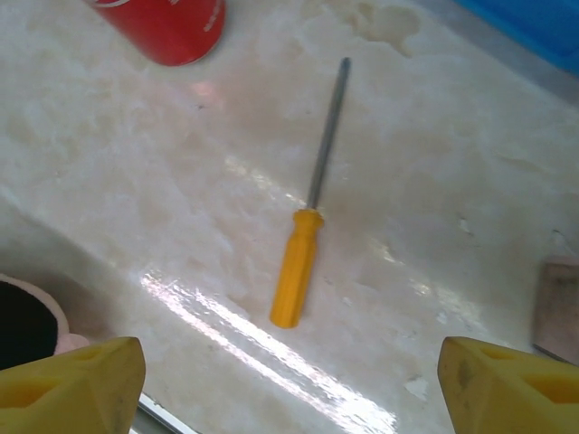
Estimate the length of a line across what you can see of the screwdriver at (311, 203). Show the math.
Actual size ~ 16.6 cm
Endpoints: (282, 327), (346, 58)
Apparent size = sqrt((346 - 282)**2 + (327 - 58)**2) = 277 px
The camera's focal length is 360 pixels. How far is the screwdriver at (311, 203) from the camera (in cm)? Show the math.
Depth = focal length * actual size / apparent size = 360 * 16.6 / 277 = 21.6 cm
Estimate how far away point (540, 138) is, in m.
0.201
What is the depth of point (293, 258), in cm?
20.4
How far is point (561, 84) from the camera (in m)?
0.200
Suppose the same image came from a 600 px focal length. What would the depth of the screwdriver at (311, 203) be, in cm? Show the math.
Depth = focal length * actual size / apparent size = 600 * 16.6 / 277 = 36.0 cm
